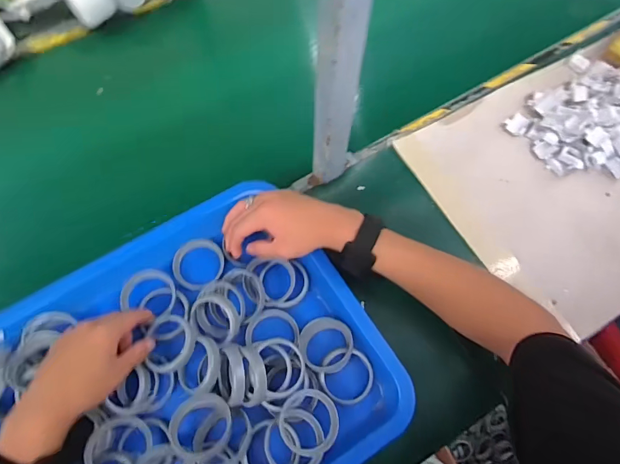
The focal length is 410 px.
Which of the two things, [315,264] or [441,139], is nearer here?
[315,264]

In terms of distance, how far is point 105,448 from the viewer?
1.358 feet

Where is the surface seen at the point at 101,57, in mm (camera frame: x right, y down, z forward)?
(-320, -268, 628)

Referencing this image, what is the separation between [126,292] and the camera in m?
0.465

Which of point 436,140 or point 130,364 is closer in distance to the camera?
point 130,364

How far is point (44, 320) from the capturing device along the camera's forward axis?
44.8 centimetres

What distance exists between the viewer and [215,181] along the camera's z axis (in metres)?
0.699

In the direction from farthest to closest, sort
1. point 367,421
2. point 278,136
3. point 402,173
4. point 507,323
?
point 278,136, point 402,173, point 367,421, point 507,323

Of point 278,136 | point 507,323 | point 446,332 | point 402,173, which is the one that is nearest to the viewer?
point 507,323

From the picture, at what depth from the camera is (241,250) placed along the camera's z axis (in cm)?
46.1

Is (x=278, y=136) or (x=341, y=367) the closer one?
(x=341, y=367)

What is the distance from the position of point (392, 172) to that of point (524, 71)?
271 millimetres

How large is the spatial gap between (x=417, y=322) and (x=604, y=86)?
1.417ft

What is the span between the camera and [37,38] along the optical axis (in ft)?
2.080

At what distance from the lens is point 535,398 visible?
372mm

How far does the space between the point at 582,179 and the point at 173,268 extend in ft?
1.779

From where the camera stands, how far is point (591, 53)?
62.5 cm

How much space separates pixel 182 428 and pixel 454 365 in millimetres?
306

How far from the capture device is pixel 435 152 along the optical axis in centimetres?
56.3

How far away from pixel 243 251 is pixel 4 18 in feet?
1.753

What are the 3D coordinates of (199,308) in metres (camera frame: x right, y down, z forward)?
(-0.126, 0.088, 0.470)

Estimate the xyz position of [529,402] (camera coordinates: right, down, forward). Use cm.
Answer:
(20.2, 15.7, 37.7)
